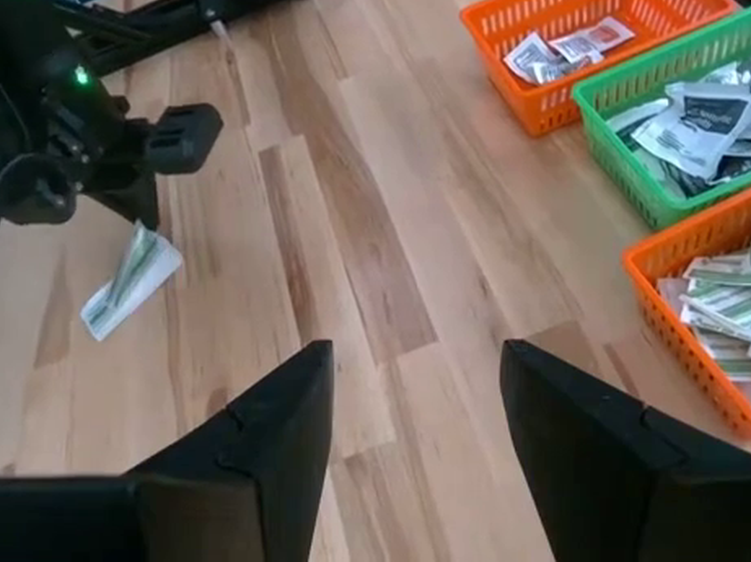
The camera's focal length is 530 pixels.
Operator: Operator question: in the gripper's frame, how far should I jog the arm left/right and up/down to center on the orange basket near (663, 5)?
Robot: 0.205 metres to the right; 0.103 metres up
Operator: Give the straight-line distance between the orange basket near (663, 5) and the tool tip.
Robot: 0.410 metres
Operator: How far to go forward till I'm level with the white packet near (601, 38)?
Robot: 0.363 metres
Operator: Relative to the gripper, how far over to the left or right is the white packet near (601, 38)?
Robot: 0.170 metres to the right
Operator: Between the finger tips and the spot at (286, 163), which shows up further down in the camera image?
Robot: the finger tips
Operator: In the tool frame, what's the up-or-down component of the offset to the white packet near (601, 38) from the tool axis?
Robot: 0.081 metres up
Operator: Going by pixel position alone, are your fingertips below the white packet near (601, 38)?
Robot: yes
